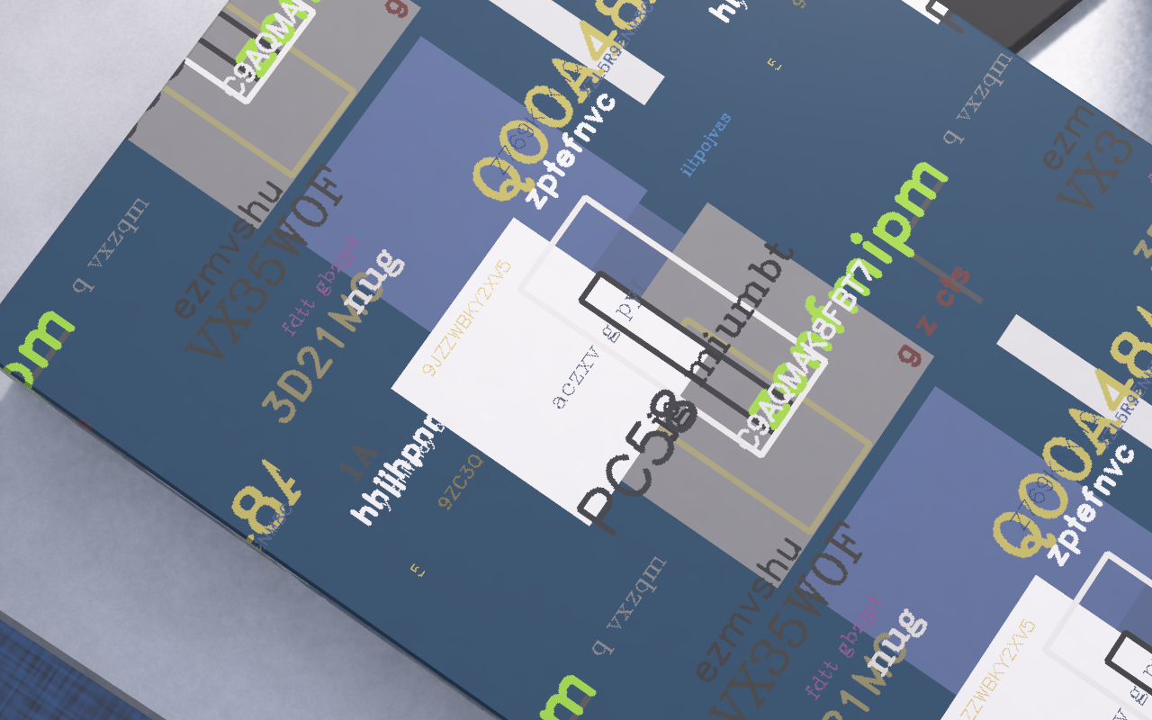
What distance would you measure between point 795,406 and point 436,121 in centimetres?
11.0

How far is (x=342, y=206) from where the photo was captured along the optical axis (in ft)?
1.905

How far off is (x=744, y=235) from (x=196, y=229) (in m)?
0.131

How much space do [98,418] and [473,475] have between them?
8.9cm

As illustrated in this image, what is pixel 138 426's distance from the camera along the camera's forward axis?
22.45 inches

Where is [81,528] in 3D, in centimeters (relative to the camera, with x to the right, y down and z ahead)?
(-12.6, 4.3, 61.9)

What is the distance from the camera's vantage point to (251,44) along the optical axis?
58.7 cm

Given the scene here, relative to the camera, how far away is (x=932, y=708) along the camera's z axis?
56.5 centimetres

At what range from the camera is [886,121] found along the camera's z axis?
0.588 m

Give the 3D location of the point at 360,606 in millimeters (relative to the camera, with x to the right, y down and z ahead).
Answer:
(-50, 57, 565)

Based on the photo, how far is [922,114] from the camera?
1.932 feet

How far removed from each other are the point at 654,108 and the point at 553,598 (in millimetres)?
121

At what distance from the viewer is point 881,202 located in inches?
23.03

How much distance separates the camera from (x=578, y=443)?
0.573 m

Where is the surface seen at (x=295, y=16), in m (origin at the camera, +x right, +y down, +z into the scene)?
(-0.068, -0.083, 0.588)

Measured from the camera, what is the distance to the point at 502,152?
1.916 feet

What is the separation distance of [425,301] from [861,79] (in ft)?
0.391

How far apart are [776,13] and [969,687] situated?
0.169 m
